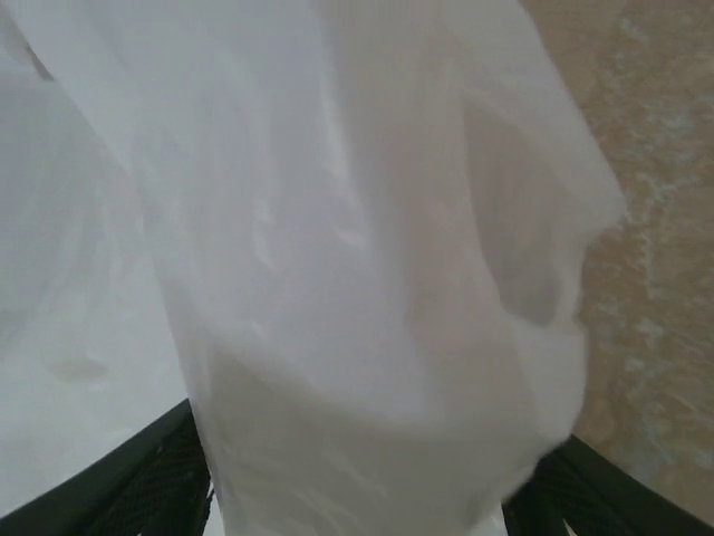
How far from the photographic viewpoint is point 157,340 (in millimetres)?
186

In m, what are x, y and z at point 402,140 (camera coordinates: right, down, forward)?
(0.018, -0.047, 0.165)

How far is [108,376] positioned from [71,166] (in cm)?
11.7

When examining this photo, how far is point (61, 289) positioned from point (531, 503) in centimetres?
23.0

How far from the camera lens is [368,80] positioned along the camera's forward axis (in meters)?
0.172

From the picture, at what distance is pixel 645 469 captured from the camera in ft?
0.361

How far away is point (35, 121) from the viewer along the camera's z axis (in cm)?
25.4

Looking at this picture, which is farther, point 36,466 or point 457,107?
point 36,466

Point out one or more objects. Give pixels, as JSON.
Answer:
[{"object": "bag", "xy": [335, 223]}]

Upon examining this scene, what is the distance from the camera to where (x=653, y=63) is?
0.126m

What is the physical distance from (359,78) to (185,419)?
14.0 cm

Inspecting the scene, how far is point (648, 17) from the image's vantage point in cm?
12.8

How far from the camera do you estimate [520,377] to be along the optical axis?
0.424 ft

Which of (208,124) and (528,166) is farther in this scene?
(208,124)

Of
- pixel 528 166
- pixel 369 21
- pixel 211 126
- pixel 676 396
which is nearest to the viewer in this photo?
pixel 676 396

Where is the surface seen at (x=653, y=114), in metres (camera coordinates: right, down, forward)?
(0.085, -0.043, 0.123)

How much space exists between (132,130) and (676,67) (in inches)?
8.92

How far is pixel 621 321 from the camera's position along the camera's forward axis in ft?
0.386
